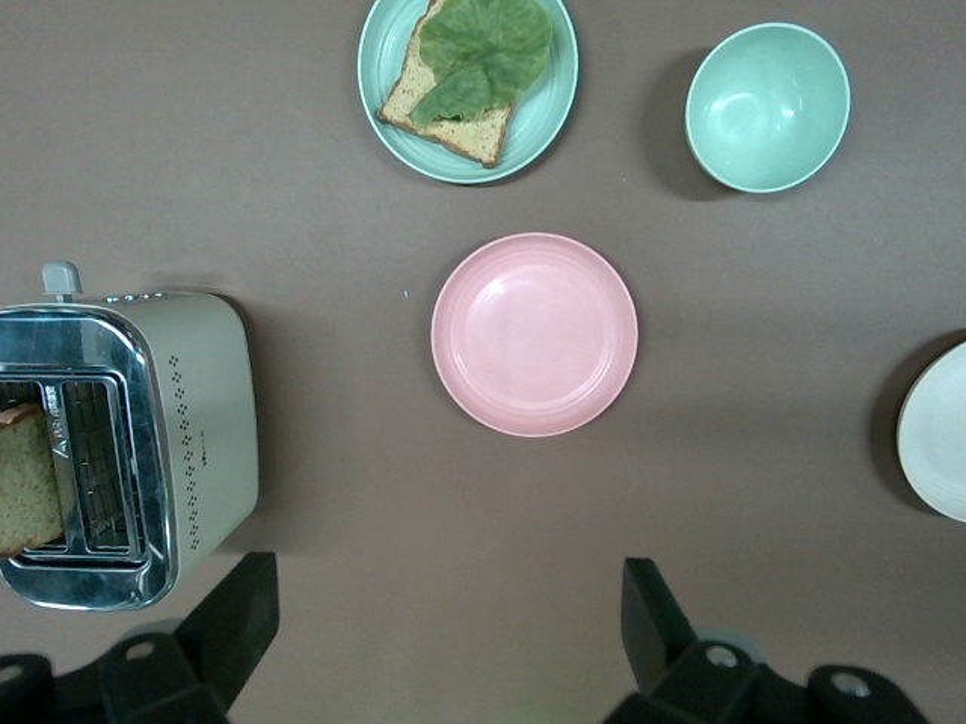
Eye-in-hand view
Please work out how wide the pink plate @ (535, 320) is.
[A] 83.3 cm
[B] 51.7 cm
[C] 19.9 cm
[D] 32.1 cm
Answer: C
